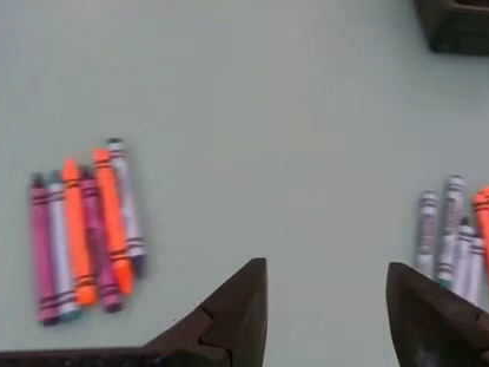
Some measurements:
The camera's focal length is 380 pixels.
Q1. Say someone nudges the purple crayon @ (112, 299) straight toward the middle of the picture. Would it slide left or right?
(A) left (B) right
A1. B

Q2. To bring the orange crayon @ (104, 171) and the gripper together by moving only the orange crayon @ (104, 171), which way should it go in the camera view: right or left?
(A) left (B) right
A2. B

